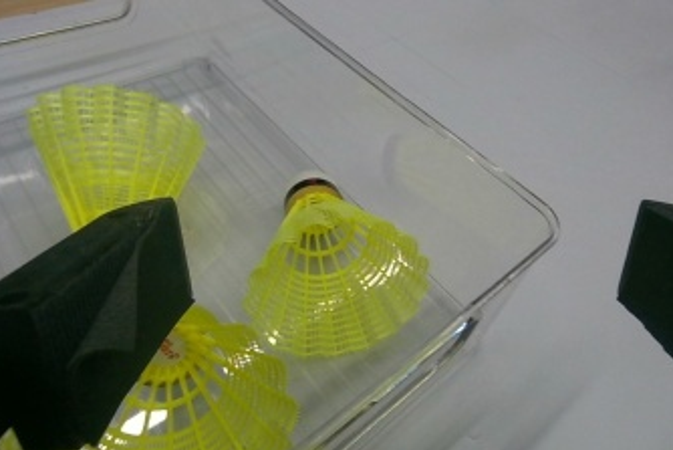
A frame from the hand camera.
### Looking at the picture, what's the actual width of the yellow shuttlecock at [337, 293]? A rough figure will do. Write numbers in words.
seven centimetres

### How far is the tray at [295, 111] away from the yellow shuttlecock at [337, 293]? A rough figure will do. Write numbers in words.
thirteen centimetres

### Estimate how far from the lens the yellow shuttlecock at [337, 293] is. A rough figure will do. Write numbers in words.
nineteen centimetres

